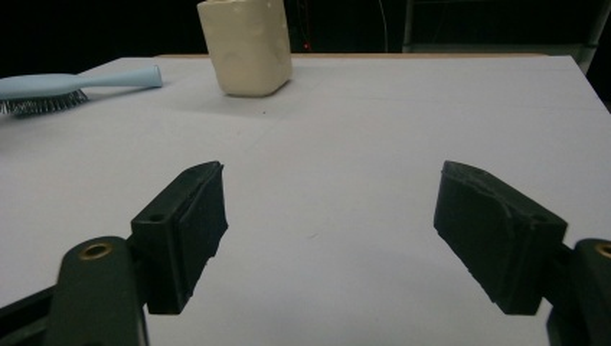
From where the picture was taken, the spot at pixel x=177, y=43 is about 161 cm away.
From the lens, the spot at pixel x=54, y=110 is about 44 cm away.
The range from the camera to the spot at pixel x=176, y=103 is 40 cm.
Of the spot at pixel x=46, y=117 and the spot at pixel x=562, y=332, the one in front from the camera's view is the spot at pixel x=562, y=332.
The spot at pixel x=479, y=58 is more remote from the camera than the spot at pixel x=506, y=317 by 27 cm.
